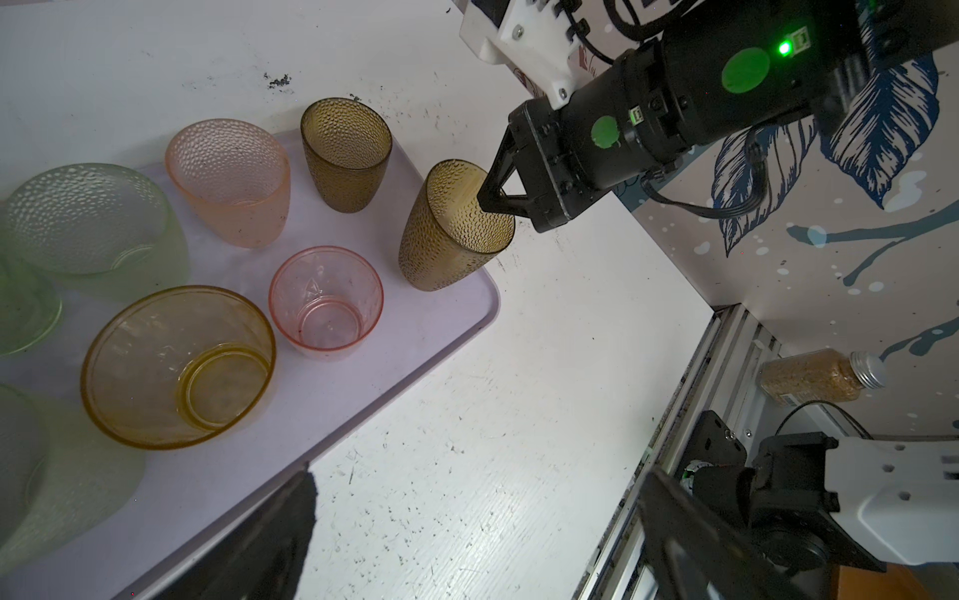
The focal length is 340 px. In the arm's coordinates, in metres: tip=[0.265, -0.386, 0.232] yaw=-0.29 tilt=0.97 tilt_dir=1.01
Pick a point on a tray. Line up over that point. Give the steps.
Tray: at (205, 482)
Going straight down, the gripper lands at: (377, 476)
Offset right in the picture ≈ -0.117 m
Offset up in the picture ≈ -0.003 m
Picture right, in the arm's axes = (cos(yaw), sin(yaw)) = (cos(-0.29), sin(-0.29)) = (0.958, -0.286)
Picture up, in the arm's axes = (-sin(yaw), cos(yaw)) = (0.286, 0.958)
Move = offset right × picture right + offset up × picture up = -0.117 × (0.958, -0.286) + (-0.003) × (0.286, 0.958) = (-0.113, 0.031) m
Target = tip + move = (0.265, -0.386) + (-0.113, 0.031) = (0.152, -0.355) m
Distance to move = √((-0.113)² + 0.031²) = 0.117 m
Lined up before moving (within 0.02 m)? 0.117 ≥ 0.02, so no
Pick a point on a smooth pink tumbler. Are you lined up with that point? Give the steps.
Smooth pink tumbler: at (321, 305)
Going straight down, the gripper lands at: (377, 476)
Offset right in the picture ≈ -0.066 m
Offset up in the picture ≈ 0.130 m
Picture right, in the arm's axes = (cos(yaw), sin(yaw)) = (cos(-0.29), sin(-0.29)) = (0.958, -0.286)
Picture up, in the arm's axes = (-sin(yaw), cos(yaw)) = (0.286, 0.958)
Move = offset right × picture right + offset up × picture up = -0.066 × (0.958, -0.286) + 0.130 × (0.286, 0.958) = (-0.026, 0.143) m
Target = tip + move = (0.265, -0.386) + (-0.026, 0.143) = (0.239, -0.243) m
Distance to move = √((-0.026)² + 0.143²) = 0.145 m
Lined up (within 0.02 m)? 0.145 ≥ 0.02, so no
